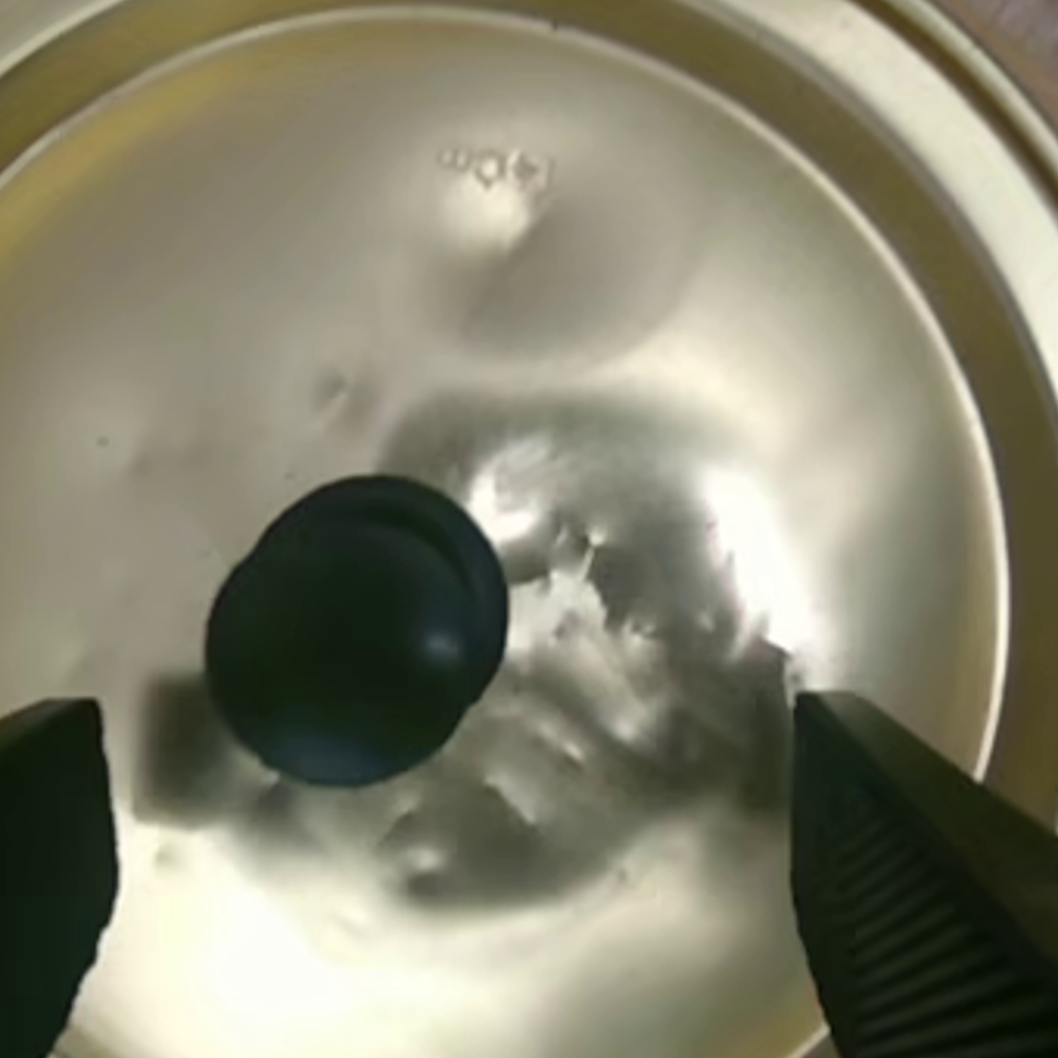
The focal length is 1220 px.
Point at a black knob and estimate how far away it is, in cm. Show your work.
Pixel: (359, 627)
Opposite edges: (256, 544), (460, 717)
Apparent size = sqrt((460 - 256)^2 + (717 - 544)^2) = 267 px
Actual size ≈ 2.3 cm
Distance from the camera = focal length * actual size / apparent size = 1220 * 2.3 / 267 = 10.5 cm
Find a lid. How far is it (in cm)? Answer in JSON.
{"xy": [477, 160], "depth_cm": 13.4}
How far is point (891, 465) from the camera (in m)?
0.132
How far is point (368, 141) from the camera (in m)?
0.134
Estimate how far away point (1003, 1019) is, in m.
0.069
